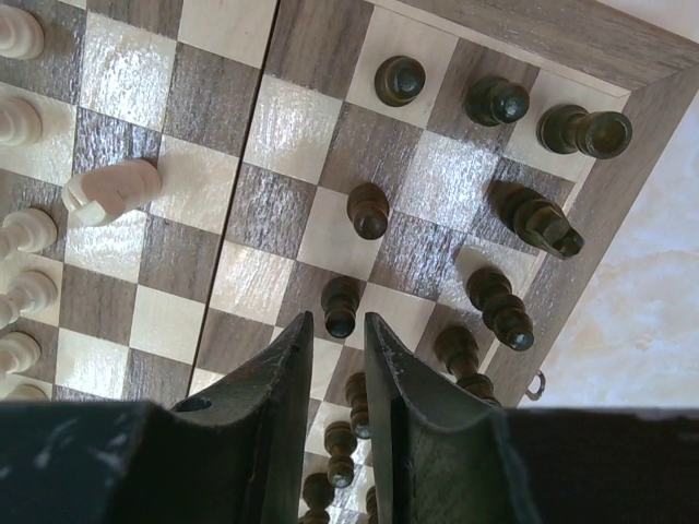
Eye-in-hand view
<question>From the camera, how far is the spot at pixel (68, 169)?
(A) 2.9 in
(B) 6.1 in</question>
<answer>(B)</answer>
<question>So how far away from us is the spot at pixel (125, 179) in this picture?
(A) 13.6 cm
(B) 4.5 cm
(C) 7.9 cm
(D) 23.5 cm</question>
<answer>(A)</answer>
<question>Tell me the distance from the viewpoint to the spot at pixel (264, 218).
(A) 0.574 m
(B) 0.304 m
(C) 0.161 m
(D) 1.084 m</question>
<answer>(C)</answer>
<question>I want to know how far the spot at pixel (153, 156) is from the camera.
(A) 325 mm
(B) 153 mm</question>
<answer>(B)</answer>
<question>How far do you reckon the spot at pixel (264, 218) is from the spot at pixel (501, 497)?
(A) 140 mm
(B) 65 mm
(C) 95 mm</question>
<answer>(A)</answer>
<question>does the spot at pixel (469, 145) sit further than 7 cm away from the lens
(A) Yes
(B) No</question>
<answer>(A)</answer>
